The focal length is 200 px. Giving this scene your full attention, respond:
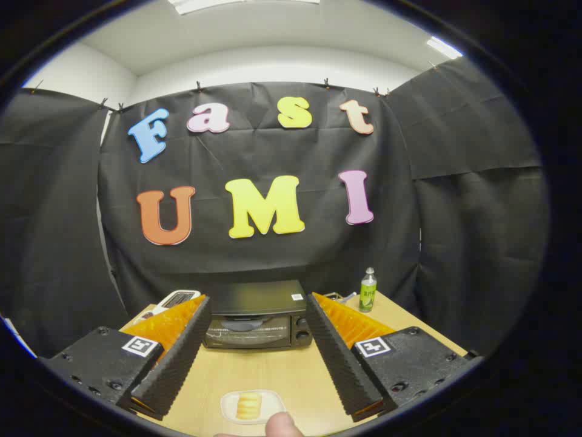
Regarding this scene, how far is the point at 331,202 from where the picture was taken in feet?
3.155

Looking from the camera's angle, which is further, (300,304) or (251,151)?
(251,151)

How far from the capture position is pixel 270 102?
910 millimetres

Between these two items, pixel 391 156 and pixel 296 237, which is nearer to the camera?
pixel 296 237

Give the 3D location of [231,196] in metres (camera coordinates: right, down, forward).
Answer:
(-0.275, -0.120, 0.873)

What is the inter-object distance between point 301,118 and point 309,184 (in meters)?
0.446

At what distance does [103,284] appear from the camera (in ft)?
1.837

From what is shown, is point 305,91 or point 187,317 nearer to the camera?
point 187,317

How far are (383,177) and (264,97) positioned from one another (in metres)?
0.862

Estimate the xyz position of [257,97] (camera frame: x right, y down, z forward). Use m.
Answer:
(-0.154, -0.788, 0.887)

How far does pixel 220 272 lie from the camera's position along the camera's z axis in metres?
0.808

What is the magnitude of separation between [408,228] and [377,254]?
0.288 metres

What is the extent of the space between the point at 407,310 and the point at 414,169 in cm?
108.3

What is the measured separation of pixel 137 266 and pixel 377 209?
4.296 ft

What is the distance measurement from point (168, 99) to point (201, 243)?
995mm

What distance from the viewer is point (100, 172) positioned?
2.073ft

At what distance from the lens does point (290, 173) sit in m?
0.946

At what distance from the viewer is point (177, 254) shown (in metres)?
0.777

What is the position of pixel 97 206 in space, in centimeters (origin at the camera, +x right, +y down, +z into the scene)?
(-98.0, -8.5, 62.2)

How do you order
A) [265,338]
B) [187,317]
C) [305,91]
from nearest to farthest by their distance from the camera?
1. [187,317]
2. [265,338]
3. [305,91]

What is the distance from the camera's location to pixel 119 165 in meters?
0.692

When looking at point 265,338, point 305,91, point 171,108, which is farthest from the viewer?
point 305,91

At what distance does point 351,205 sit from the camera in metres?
0.970
